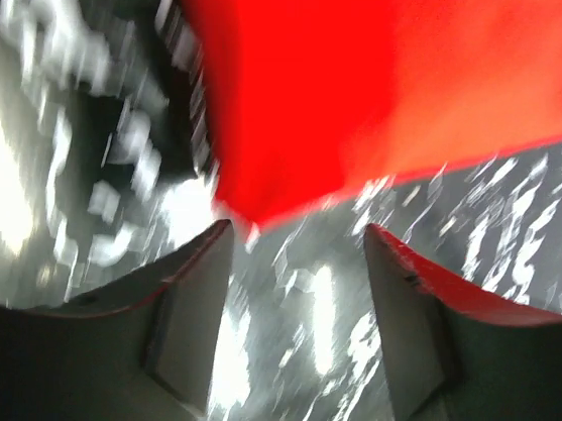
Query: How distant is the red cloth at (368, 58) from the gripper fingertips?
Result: 79 millimeters
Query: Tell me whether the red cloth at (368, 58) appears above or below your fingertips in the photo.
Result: above
